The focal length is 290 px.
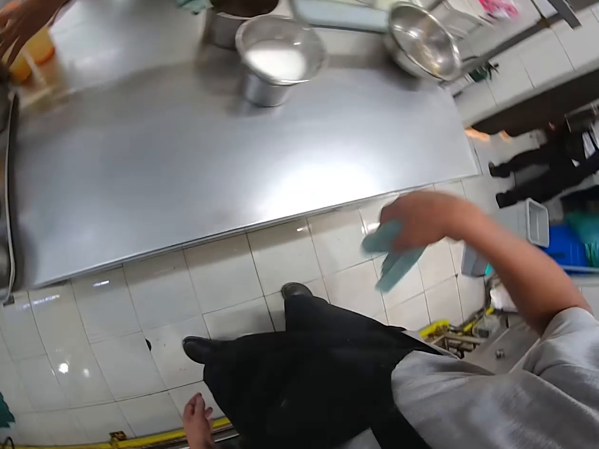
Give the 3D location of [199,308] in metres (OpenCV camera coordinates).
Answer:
(-0.431, 0.354, 1.161)

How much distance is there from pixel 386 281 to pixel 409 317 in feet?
4.039

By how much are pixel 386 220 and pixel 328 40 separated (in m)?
0.522

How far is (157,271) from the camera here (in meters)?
1.142

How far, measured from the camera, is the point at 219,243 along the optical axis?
1.233 m

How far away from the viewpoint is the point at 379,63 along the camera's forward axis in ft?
2.245

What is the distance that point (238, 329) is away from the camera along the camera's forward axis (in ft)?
3.996

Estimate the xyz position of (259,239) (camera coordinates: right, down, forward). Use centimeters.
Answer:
(-18.1, 6.9, 131.3)

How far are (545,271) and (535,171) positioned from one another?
2.084m

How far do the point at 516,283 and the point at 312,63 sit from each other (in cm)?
47.3

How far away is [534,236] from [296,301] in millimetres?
1585

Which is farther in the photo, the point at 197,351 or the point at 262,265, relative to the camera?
the point at 262,265

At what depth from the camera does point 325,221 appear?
1.417m

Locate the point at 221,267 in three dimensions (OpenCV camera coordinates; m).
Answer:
(-0.340, 0.182, 1.223)

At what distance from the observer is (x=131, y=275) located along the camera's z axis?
3.565ft

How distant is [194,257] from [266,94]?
85.9 cm

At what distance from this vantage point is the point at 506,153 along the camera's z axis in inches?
79.26

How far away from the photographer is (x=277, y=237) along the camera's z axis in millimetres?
1340

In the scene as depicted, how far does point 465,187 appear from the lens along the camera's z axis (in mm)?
1785
